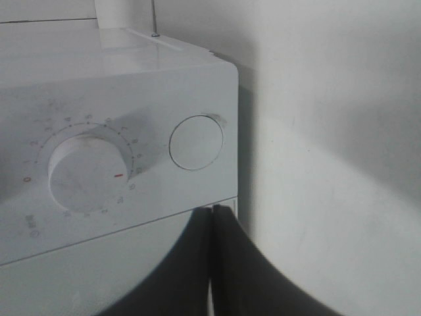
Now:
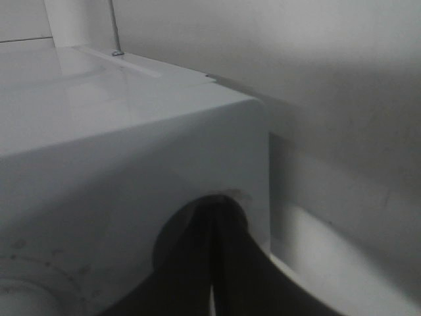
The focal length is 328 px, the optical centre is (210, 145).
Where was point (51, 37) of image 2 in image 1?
[95, 19]
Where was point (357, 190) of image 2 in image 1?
[284, 118]
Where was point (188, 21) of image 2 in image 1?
[204, 16]
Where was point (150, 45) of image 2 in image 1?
[179, 31]
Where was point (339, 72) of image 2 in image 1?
[277, 51]
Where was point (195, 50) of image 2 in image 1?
[208, 36]
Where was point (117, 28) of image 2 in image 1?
[155, 17]
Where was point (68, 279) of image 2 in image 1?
[127, 144]
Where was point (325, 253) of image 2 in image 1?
[271, 162]
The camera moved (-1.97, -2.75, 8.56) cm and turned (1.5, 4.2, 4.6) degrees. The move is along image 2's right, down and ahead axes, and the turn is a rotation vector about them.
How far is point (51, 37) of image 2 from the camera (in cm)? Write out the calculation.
Match in image 1: (95, 19)
Lens distortion: small
Without the rotation = (95, 19) rotated by (-1.5, -4.2, -4.6) degrees = (59, 36)
Disparity in x = 59 − 51 = 8 px, too small to triangulate
Depth by eye ≈ 76.7 cm
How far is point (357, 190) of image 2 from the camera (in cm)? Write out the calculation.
Match in image 1: (284, 118)
Lens distortion: small
Without the rotation = (284, 118) rotated by (-1.5, -4.2, -4.6) degrees = (257, 122)
Disparity in x = 257 − 357 = -100 px
Pixels from centre = 257 − 210 = 47 px
Depth = (focal length × move right − pixels from centre × move ahead) ÷ disparity = (328 × (-1.97) − 47 × 8.56) ÷ (-100) = (-646.16 − 402.32) ÷ (-100) = -1048.48 ÷ (-100) = 10.5 cm
